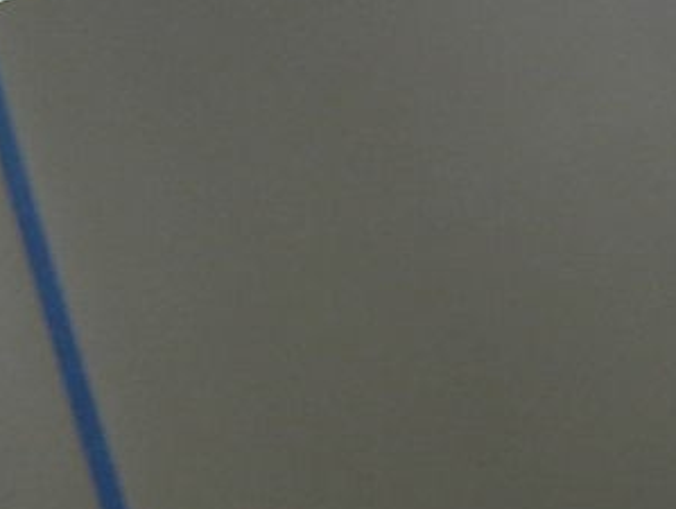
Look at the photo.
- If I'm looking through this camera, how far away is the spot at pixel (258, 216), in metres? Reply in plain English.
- It's 0.443 meters away.
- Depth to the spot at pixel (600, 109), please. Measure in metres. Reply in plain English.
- Maybe 0.433 meters.
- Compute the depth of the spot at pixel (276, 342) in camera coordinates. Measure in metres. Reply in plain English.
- Its depth is about 0.426 meters.
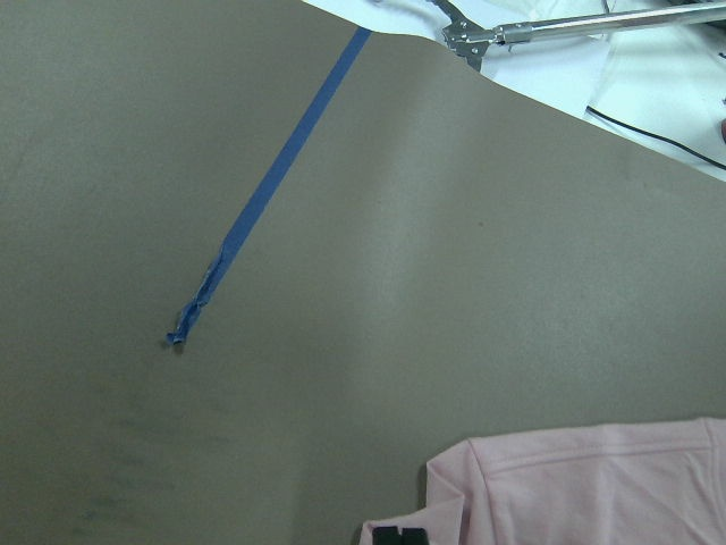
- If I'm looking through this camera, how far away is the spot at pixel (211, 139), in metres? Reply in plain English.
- It's 0.309 meters away.
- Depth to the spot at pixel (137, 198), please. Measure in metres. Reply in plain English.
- Maybe 0.285 meters.
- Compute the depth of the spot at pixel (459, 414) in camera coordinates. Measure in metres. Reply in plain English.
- Its depth is about 0.262 meters.
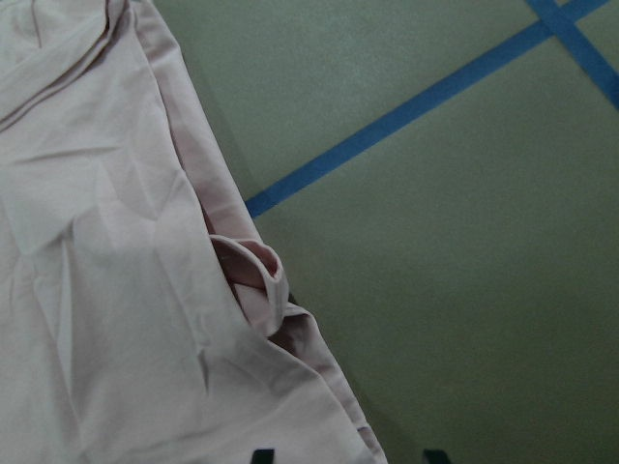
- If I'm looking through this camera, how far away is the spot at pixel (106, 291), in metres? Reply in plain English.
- It's 0.223 meters away.
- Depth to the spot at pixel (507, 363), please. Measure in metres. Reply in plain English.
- Maybe 0.180 meters.
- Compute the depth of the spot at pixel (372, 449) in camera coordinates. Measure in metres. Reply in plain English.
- Its depth is about 0.181 meters.
